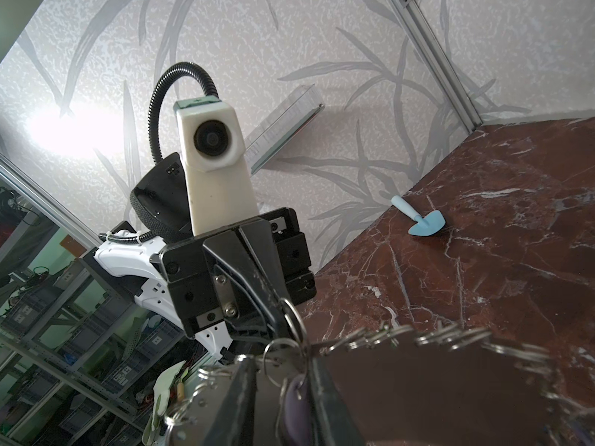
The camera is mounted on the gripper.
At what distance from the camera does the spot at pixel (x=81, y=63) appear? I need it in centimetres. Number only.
59.6
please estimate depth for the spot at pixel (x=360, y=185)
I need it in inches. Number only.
30.9
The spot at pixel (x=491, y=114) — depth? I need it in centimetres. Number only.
70.7
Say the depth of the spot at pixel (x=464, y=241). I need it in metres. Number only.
0.476
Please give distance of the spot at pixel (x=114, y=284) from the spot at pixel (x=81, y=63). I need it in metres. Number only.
0.571
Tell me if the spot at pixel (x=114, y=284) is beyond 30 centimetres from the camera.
Yes
